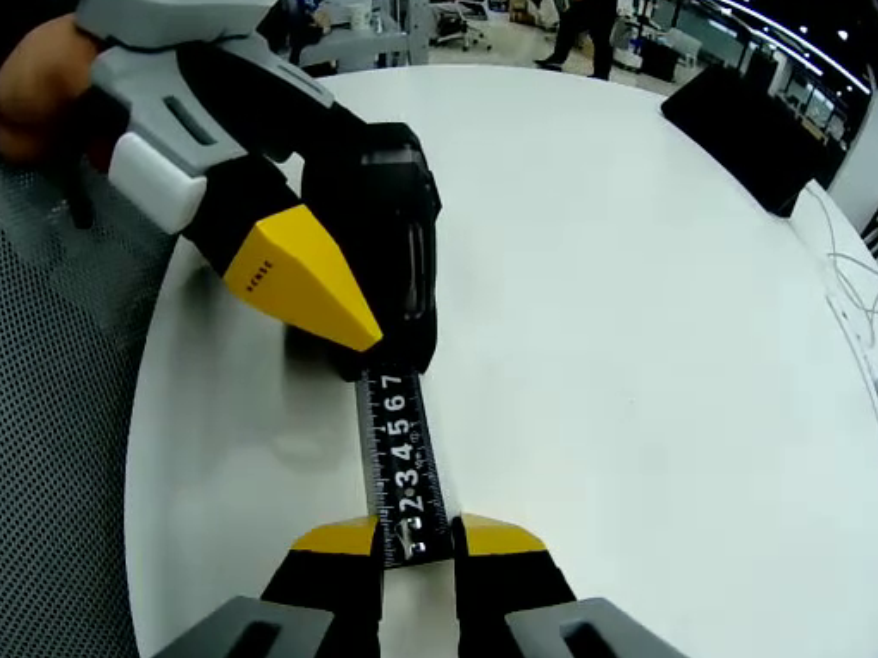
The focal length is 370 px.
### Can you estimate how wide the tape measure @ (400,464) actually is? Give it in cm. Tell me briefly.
Approximately 2.3 cm.

